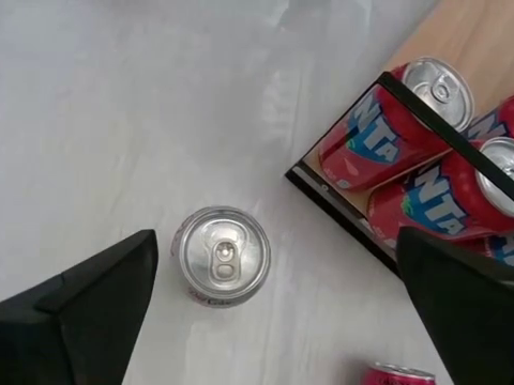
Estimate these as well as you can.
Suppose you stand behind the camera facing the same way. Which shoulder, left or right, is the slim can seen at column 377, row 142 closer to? right
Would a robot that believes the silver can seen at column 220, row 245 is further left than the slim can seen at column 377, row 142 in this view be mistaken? no
